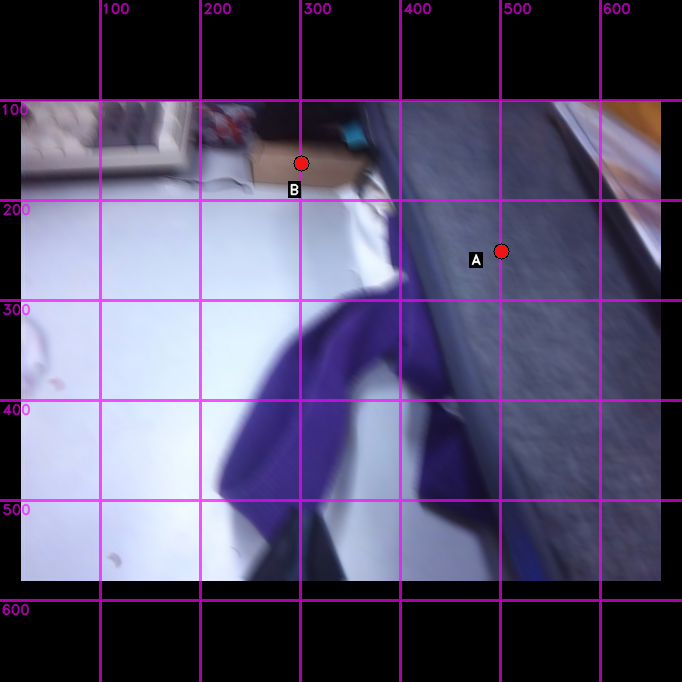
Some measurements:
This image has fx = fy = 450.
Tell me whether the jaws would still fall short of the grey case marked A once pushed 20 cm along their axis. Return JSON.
{"estimate": false}
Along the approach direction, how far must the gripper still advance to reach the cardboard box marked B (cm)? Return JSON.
{"estimate_cm": 40.9}
